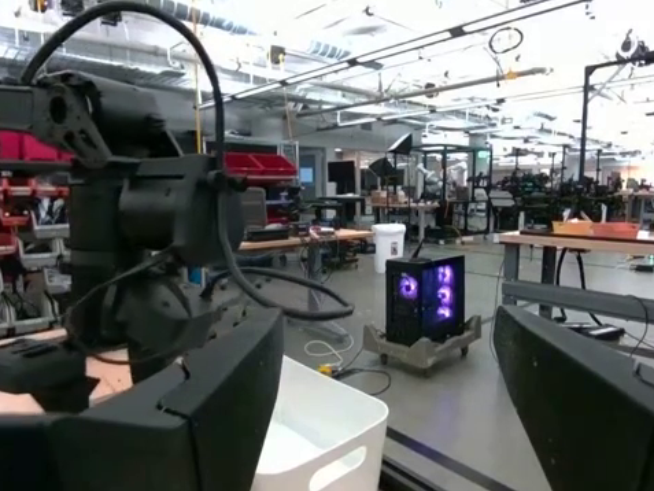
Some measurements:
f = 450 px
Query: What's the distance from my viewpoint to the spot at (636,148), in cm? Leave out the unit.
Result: 428.1
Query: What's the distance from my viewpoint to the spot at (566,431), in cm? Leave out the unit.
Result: 7.5
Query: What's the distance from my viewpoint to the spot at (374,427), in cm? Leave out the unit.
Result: 35.3
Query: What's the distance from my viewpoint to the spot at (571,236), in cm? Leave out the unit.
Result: 192.9
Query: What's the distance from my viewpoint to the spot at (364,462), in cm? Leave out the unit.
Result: 34.8
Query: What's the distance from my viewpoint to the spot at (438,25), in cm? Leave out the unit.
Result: 391.1
